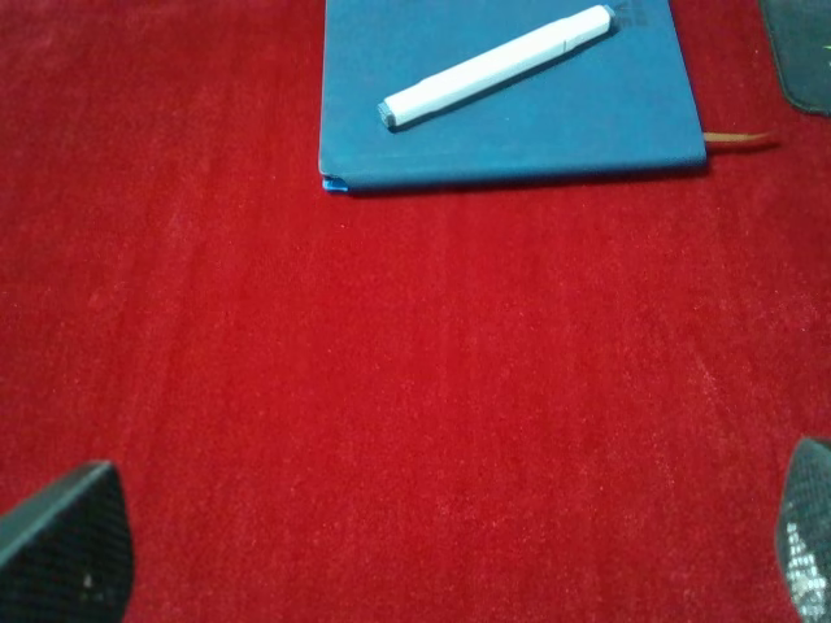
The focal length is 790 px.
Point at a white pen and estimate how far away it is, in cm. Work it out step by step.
Position in the image: (494, 65)
Edge pixels: (490, 49), (504, 82)
Size in pixels = √((504 - 490)² + (82 - 49)²) = 36 px
Real size ≈ 2.0 cm
Depth = focal length · real size / size in pixels = 790 · 2.0 / 36 = 43.9 cm
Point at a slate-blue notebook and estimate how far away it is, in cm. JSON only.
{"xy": [520, 131], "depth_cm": 44.0}
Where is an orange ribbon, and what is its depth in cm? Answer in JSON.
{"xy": [740, 136], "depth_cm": 43.5}
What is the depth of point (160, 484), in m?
0.364
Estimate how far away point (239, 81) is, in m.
0.497
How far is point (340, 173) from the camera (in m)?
0.435
